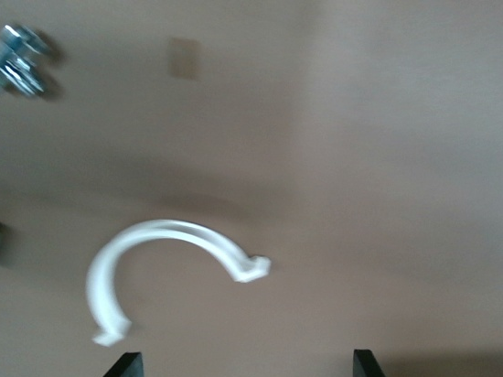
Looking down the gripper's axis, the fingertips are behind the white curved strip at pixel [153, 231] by 0.172 m.
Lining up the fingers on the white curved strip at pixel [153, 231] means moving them 0.102 m left and 0.040 m up.
